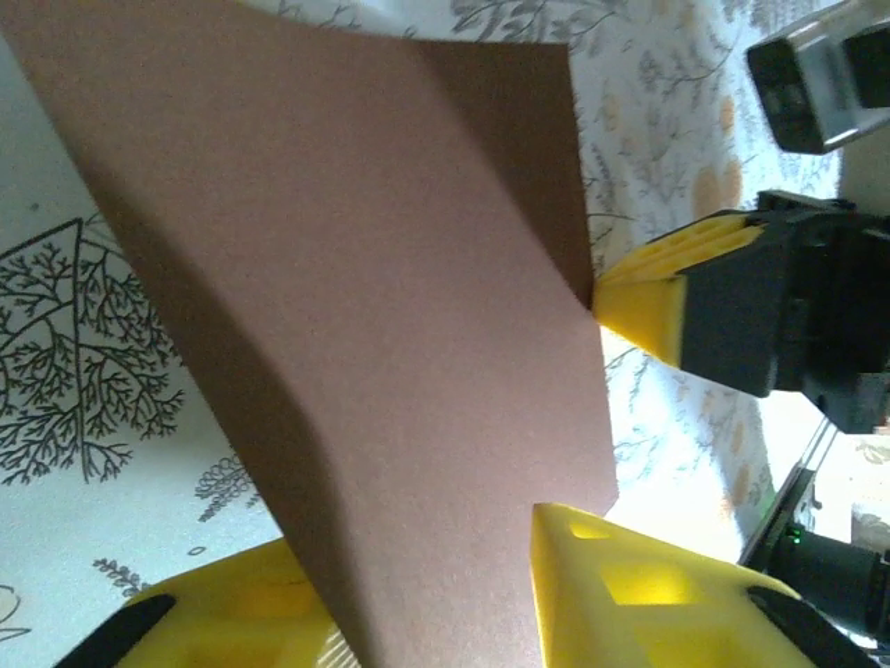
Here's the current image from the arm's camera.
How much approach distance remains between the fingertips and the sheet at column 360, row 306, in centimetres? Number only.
5.8
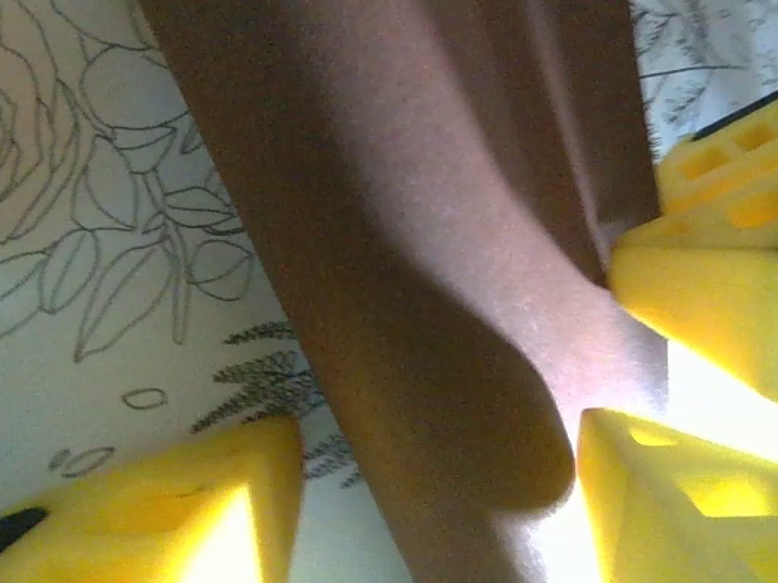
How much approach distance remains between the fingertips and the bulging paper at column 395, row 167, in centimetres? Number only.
1.9
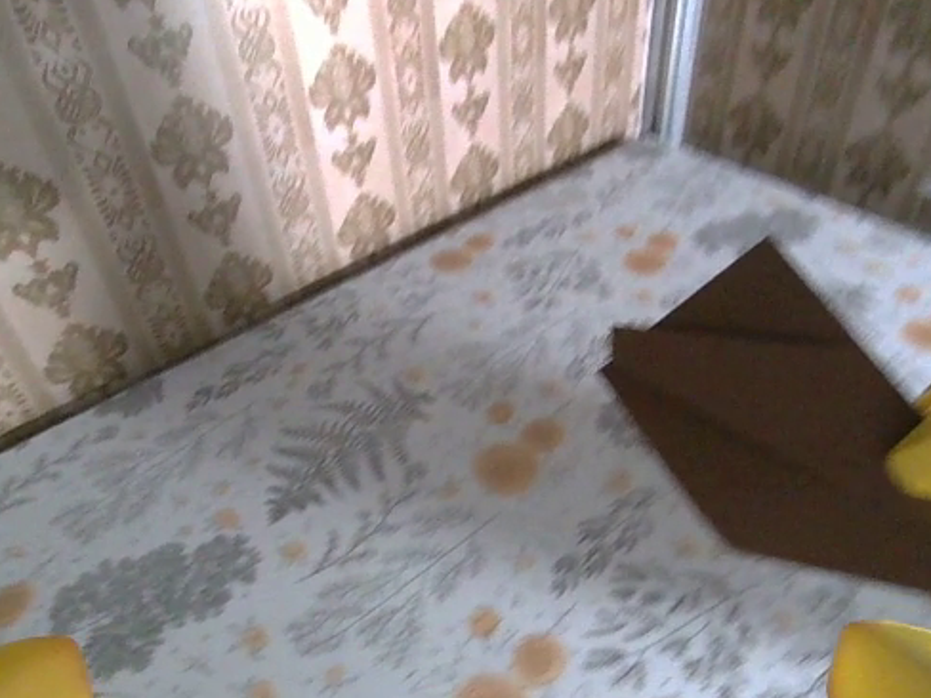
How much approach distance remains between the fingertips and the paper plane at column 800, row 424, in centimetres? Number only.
18.4
